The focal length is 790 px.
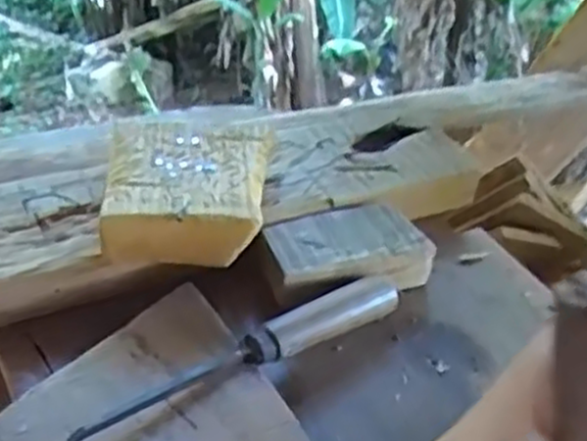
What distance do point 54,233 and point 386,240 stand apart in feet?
0.757

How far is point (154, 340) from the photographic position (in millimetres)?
479

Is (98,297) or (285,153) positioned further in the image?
(285,153)

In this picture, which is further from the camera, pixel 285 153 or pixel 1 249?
pixel 285 153

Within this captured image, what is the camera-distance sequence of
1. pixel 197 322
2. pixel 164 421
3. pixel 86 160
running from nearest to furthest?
pixel 164 421, pixel 197 322, pixel 86 160

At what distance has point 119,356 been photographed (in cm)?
46.6

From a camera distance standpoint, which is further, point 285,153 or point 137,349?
point 285,153

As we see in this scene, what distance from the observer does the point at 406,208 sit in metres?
0.630

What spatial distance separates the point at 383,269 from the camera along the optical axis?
0.558m

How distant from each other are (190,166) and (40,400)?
18.7 centimetres

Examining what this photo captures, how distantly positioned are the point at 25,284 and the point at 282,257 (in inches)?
6.64

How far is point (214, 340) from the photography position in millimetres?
485

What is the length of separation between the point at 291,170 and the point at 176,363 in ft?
0.683

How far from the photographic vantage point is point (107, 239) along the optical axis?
497 mm

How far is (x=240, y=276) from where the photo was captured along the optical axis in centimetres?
55.5

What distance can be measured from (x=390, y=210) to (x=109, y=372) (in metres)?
0.247

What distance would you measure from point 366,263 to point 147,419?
0.648ft

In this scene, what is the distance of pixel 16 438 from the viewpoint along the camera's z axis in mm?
415

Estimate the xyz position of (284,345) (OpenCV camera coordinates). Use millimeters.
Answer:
(-5, 76, 479)

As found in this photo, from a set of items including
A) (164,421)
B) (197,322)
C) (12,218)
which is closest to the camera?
(164,421)

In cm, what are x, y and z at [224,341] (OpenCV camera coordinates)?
(-4.2, 7.4, 48.1)

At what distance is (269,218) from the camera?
0.571m

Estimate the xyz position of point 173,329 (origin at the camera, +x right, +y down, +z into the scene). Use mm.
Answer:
(-74, 68, 488)
